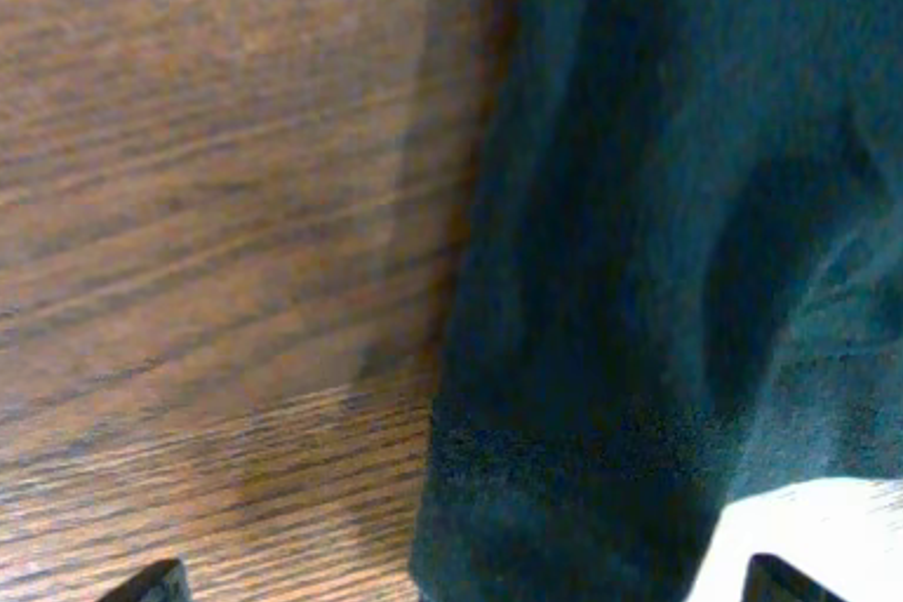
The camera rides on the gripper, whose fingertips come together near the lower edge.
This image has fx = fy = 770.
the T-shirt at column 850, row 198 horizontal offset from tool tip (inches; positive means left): -2.5
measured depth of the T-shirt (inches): 5.0
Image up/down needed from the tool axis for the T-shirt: up
